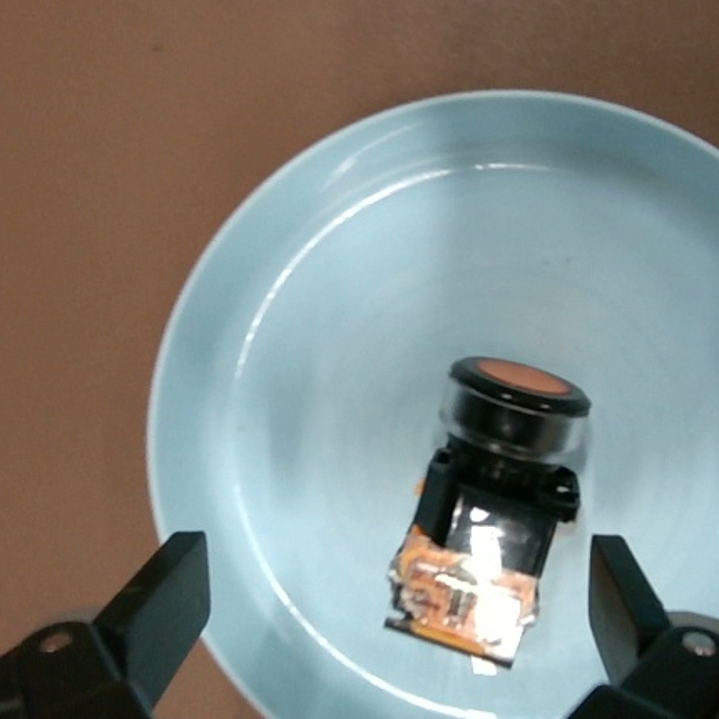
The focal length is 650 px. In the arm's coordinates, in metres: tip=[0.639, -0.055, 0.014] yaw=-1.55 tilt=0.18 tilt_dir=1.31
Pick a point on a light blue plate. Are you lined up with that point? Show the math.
Light blue plate: at (566, 234)
Going straight down, the gripper lands at: (399, 569)
Gap right in the image: about 0.043 m
Gap up in the image: about 0.084 m
Image right, in the arm's axes = (cos(yaw), sin(yaw)) = (cos(-1.55), sin(-1.55)) = (0.021, -1.000)
Image up, in the arm's axes = (-sin(yaw), cos(yaw)) = (1.000, 0.021)
Move = gap right * image right + gap up * image up = 0.043 * (0.021, -1.000) + 0.084 * (1.000, 0.021) = (0.085, -0.041) m
Target = tip + move = (0.639, -0.055) + (0.085, -0.041) = (0.724, -0.096) m
Length of the move = sqrt(0.085^2 + (-0.041)^2) = 0.094 m
Lined up (within 0.02 m)? 0.094 >= 0.02, so no
